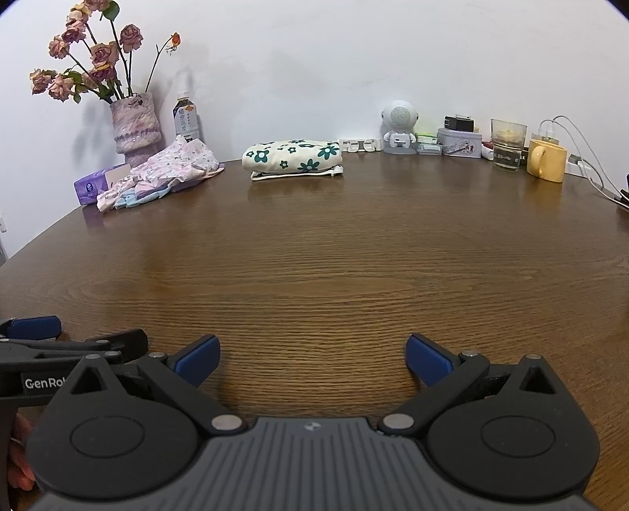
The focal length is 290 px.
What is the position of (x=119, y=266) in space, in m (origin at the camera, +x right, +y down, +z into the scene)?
(-0.218, 0.001, 0.280)

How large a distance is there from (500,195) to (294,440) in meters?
0.457

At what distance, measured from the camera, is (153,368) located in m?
0.073

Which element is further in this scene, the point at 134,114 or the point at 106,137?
the point at 106,137

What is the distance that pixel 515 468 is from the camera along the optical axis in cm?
3.5

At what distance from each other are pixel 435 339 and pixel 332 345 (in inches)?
2.52

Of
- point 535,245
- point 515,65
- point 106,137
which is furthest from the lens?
point 106,137

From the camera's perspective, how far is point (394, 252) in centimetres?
25.7

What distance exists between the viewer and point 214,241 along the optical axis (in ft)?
1.010

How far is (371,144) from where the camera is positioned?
66.5 centimetres

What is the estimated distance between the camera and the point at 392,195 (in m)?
0.387

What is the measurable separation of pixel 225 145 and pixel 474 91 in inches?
26.92

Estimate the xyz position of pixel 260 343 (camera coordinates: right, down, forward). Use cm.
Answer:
(-3.3, 4.8, 17.8)

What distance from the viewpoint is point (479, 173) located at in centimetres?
48.6

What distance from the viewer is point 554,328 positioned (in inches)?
6.10

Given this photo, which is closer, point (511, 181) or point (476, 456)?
point (476, 456)

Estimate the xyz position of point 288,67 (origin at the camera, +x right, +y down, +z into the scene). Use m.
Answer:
(-0.064, -0.496, 0.614)

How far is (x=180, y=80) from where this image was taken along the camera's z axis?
63.3cm

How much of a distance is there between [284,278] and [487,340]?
15.9 centimetres

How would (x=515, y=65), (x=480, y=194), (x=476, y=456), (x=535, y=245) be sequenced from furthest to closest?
(x=515, y=65) → (x=480, y=194) → (x=535, y=245) → (x=476, y=456)

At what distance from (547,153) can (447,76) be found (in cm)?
32.2

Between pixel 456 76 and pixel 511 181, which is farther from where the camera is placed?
pixel 456 76

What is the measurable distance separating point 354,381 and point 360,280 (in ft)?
0.308
